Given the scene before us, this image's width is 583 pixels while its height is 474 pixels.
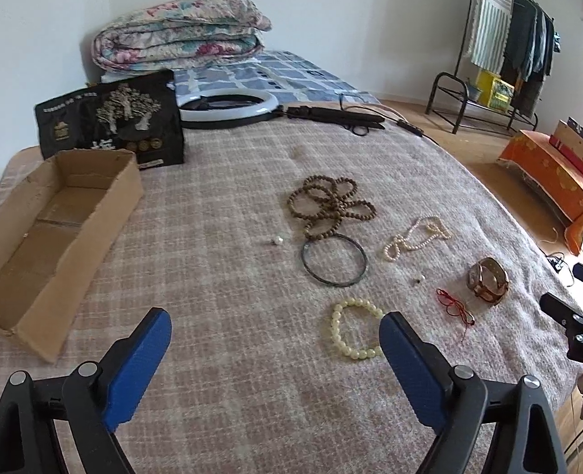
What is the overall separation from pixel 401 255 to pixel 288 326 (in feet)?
0.52

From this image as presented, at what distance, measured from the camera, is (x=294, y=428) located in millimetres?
171

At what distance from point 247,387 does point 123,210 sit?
0.23 m

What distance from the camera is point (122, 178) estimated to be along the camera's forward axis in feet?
0.85

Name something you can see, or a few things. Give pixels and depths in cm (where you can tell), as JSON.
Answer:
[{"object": "pink checked blanket", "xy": [226, 380], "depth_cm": 19.2}, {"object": "dark bangle", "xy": [334, 261]}, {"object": "open cardboard box", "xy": [42, 241], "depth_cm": 24.5}, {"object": "folded floral quilt", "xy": [181, 33], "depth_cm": 82.7}, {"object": "ring light", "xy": [226, 108]}, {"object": "cream bead bracelet", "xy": [355, 328]}]

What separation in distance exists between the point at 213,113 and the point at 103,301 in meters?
0.39

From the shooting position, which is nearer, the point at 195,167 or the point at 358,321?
the point at 358,321

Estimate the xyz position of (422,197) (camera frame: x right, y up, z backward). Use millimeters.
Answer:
(199, 59, -387)

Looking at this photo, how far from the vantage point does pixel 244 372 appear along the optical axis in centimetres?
19.8

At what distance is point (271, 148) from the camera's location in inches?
17.39

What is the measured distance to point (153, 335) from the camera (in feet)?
0.29

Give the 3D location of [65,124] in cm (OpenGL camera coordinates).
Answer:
(-32.7, 16.6, -28.0)

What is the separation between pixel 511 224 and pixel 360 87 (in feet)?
5.79

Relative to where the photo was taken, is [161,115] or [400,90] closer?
[161,115]

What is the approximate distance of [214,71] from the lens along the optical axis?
89.1 centimetres

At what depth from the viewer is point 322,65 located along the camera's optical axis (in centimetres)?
158.5

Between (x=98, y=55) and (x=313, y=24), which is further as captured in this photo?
(x=313, y=24)

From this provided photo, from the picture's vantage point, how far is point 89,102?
0.28 meters
